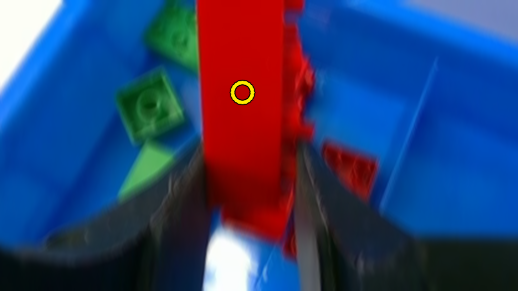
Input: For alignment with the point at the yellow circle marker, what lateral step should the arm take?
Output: Left: 0.001 m.
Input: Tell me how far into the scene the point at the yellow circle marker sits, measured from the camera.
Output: 0.114 m.
